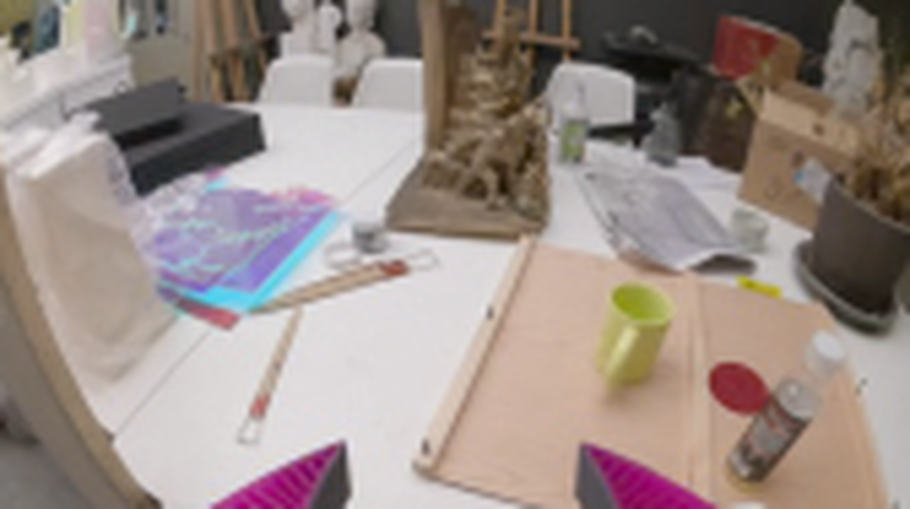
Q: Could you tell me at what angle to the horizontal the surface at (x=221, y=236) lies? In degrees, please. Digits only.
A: 1
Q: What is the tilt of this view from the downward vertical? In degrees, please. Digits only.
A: 57
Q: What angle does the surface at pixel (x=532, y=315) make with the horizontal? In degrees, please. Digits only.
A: 0
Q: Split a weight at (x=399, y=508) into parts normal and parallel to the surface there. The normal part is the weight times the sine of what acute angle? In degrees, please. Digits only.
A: 90
